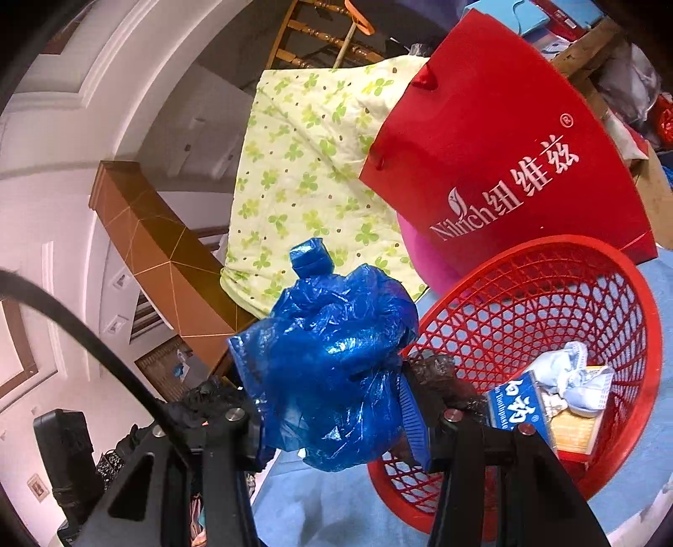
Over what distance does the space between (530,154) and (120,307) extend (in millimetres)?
4183

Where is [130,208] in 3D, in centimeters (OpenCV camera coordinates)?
(-139.7, -58.5, 121.1)

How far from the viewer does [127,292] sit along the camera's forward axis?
2.67m

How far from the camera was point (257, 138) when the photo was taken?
1.17 m

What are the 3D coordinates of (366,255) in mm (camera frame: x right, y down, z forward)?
(115, -182, 1131)

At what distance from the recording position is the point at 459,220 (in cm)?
30.3

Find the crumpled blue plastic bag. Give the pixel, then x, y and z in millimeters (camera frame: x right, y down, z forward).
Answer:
[332, 362], at (-3, 24, 94)

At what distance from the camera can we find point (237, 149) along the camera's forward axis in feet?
9.92

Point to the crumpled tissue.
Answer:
(576, 379)

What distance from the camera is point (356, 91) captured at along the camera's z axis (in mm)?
627

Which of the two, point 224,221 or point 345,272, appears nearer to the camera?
point 345,272

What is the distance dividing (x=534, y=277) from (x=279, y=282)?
3.955 ft

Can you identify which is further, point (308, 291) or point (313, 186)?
point (313, 186)

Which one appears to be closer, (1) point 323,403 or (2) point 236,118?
(1) point 323,403

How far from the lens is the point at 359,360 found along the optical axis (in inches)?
3.74

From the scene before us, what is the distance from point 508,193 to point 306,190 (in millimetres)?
1078

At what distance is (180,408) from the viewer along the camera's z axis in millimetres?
825

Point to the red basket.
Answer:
(631, 303)

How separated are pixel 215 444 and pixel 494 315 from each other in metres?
0.27

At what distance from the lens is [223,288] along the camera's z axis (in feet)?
4.64
